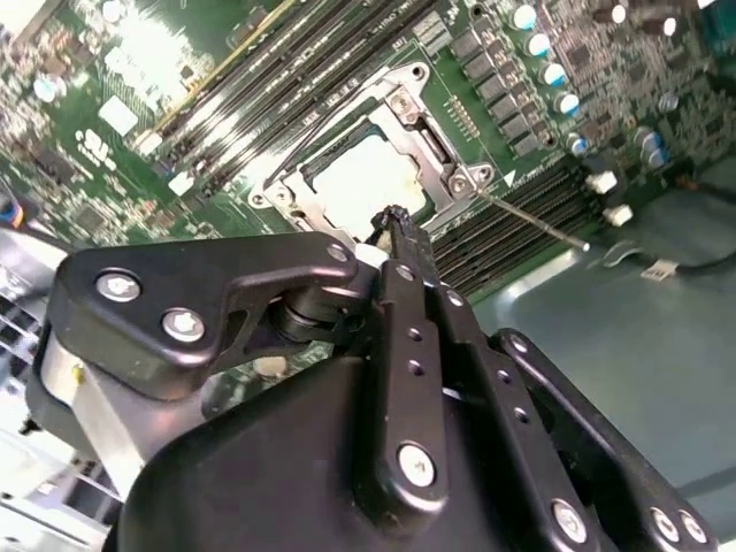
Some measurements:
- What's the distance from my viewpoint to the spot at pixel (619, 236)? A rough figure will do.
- 226 millimeters
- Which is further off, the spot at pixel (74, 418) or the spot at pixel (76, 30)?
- the spot at pixel (76, 30)
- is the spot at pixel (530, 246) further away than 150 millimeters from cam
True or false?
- true
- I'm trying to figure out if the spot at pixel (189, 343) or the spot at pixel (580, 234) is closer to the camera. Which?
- the spot at pixel (189, 343)
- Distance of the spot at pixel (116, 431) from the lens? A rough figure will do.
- 68 millimeters
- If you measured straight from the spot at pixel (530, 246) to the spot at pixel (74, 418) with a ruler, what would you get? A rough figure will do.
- 212 millimeters
